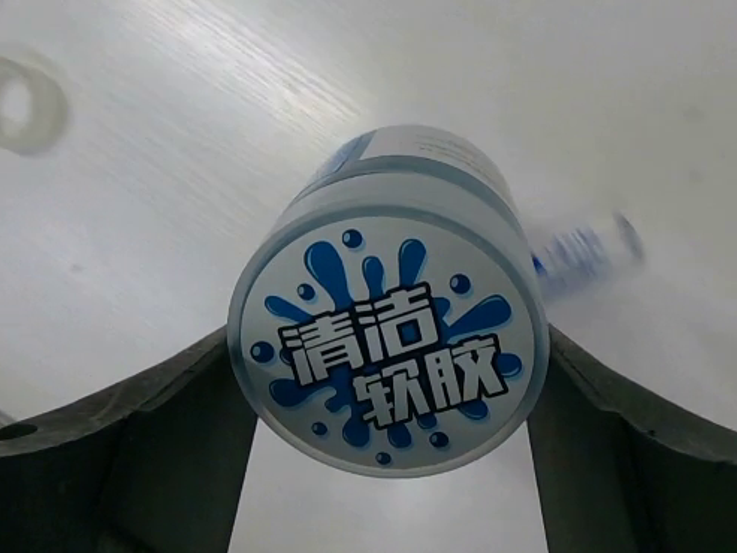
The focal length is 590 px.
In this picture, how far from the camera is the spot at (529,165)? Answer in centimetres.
The spot at (529,165) sits about 34 centimetres away.
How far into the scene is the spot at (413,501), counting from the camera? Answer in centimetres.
Roughly 38 centimetres from the viewpoint.
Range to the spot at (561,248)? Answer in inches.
Its depth is about 14 inches.
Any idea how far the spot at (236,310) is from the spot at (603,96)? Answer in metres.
It's about 0.29 metres.
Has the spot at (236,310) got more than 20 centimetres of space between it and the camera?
No.
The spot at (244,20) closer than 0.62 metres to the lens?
Yes.
